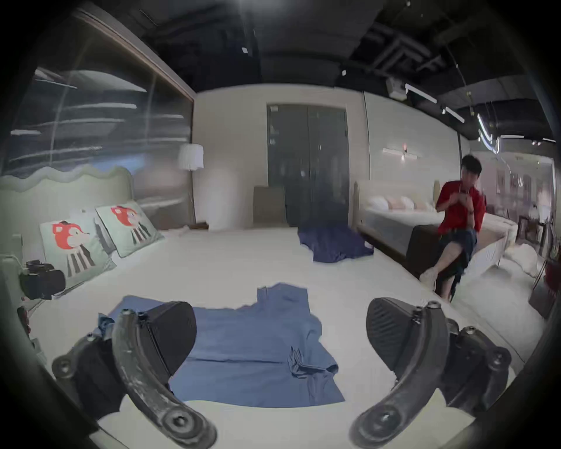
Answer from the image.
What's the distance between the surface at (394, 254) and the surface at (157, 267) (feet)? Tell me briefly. About 7.3 feet, straight-line.
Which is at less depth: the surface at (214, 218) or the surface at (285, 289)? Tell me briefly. Looks like the surface at (285, 289).
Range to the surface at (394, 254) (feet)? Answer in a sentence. The camera is 5.5 feet from the surface at (394, 254).
